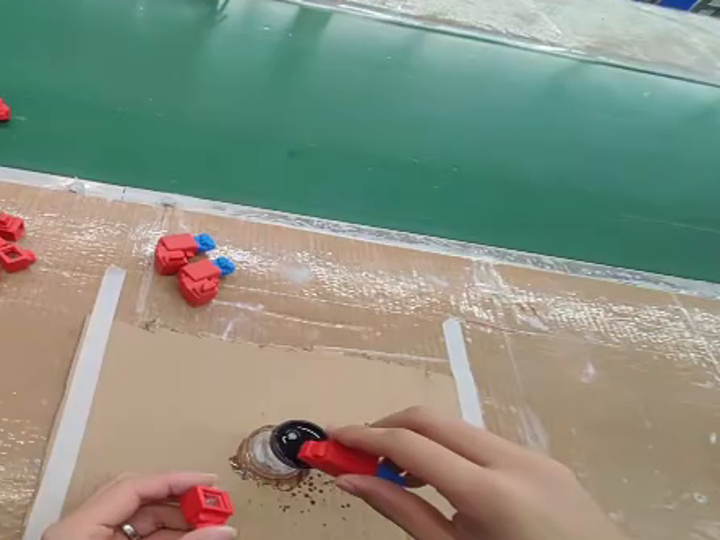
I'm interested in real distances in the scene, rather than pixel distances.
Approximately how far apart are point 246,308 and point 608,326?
32.9 centimetres

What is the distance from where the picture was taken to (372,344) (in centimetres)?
42.0

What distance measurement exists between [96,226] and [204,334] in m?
0.15

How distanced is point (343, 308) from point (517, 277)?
197 millimetres

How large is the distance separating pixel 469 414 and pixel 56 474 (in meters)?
0.29

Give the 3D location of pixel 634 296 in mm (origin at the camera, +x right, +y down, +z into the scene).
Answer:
(237, 38, 619)

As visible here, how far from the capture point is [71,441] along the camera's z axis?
0.26 metres

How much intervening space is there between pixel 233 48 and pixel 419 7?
415 millimetres

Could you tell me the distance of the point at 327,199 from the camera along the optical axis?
21.22 inches

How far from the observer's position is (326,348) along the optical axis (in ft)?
1.29

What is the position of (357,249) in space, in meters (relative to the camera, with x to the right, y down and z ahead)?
(-0.004, -0.023, 0.497)

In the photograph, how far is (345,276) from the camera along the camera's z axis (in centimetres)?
46.4

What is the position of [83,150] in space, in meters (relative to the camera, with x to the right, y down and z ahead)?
(-0.246, -0.154, 0.449)

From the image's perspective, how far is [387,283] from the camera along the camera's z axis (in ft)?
1.57

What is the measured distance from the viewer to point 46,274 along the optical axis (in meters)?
0.33

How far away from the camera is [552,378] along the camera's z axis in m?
0.48

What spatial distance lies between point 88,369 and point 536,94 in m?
0.83

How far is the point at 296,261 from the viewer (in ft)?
1.48
